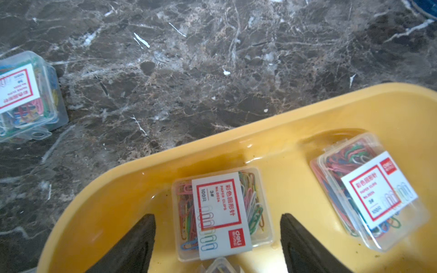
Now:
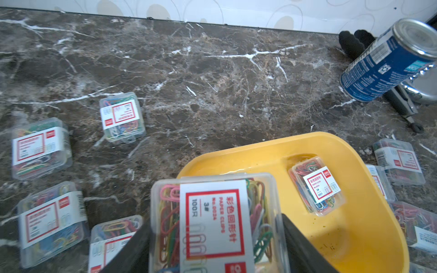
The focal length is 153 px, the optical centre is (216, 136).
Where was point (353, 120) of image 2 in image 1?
[430, 58]
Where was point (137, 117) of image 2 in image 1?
[36, 95]
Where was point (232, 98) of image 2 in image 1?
[210, 44]
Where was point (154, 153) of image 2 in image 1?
[82, 152]
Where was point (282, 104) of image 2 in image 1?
[298, 45]
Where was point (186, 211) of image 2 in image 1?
moved
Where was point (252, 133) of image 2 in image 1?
[246, 102]
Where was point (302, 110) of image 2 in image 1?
[335, 50]
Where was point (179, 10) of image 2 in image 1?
out of view
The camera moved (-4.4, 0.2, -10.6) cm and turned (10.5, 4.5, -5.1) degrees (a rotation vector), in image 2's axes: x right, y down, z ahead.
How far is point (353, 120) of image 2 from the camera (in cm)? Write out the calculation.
In image 1: (430, 58)
Lens distortion: small, but non-square pixels can throw off triangulation
Depth by eye ≈ 30.8 cm
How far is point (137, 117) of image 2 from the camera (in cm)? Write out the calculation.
In image 1: (36, 95)
Lens distortion: small
Corrected for the turn = (36, 95) rotated by (-10.5, -4.5, 5.1) degrees = (17, 104)
Parallax in x = 17 − 137 = -120 px
Pixels from centre = 17 − 216 = -199 px
Depth = (focal length × move right − pixels from centre × move ahead) / parallax = (153 × (-4.4) − (-199) × (-10.6)) / (-120) = (-673.2 − 2109.4) / (-120) = -2782.6 / (-120) = 23.2 cm
